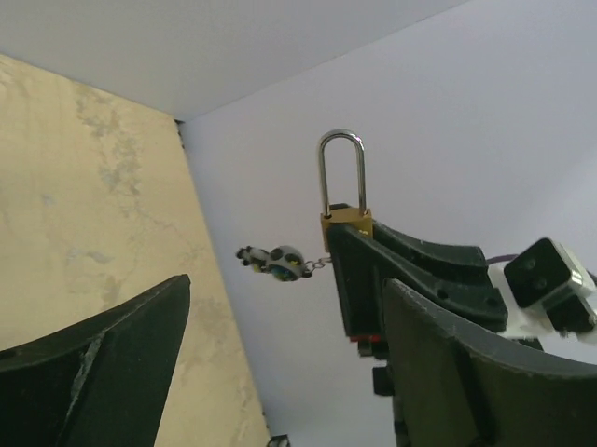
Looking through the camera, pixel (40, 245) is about 0.402 m away.
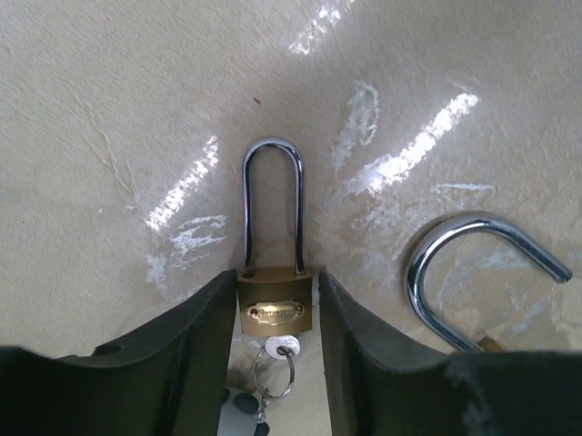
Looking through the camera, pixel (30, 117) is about 0.128 m away.
